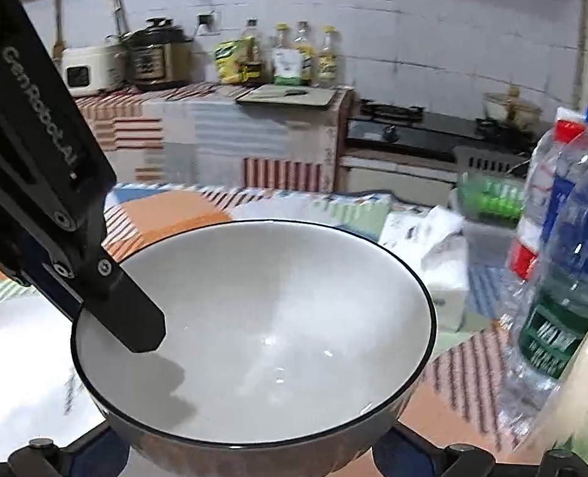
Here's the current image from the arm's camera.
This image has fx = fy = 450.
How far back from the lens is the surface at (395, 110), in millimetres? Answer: Maybe 1516 mm.
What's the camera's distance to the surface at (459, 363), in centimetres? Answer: About 36.3 cm.
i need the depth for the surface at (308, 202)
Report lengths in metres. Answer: Somewhere near 0.667 m.
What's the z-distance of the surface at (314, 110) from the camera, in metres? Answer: Looks like 1.329 m.
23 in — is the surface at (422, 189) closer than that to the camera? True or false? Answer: false
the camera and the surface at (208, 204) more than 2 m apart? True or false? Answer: false
